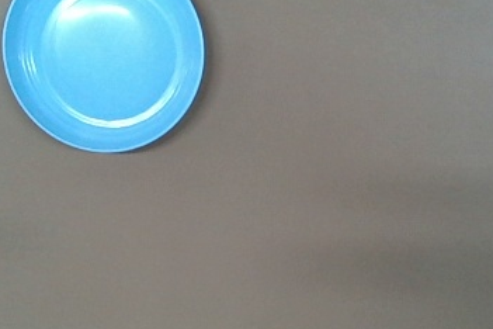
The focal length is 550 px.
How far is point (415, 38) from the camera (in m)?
0.54
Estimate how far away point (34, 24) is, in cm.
54.1
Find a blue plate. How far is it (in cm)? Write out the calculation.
Location: (101, 27)
Edge pixels: (3, 49), (204, 49)
Apparent size = 204 − 3 = 201 px
Real size ≈ 20.0 cm
Distance from the camera = focal length × real size ÷ apparent size = 550 × 20.0 ÷ 201 = 54.7 cm
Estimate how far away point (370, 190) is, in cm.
57.1
